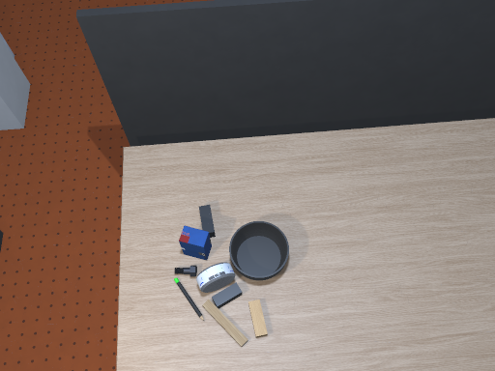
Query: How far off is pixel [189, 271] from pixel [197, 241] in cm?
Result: 9.1 cm
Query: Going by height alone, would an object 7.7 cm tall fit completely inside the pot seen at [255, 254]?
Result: Nope
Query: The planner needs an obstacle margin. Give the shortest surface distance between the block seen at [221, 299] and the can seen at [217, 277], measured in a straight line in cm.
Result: 0.7 cm
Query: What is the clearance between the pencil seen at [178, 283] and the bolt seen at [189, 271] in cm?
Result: 0.7 cm
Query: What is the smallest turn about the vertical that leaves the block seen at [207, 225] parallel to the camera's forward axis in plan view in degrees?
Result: 10 deg
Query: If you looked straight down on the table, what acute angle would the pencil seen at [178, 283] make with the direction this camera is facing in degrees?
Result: 35 deg
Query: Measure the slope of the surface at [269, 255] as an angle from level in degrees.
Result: 0 deg
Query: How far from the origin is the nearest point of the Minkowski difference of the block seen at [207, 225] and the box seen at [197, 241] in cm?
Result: 1.3 cm
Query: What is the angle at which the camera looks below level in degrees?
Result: 63 deg
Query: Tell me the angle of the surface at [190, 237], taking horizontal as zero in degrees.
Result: 1 deg
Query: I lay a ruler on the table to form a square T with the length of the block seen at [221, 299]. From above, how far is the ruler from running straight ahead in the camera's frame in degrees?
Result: 31 deg
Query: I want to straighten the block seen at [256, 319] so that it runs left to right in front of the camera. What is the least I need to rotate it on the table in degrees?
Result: 78 deg
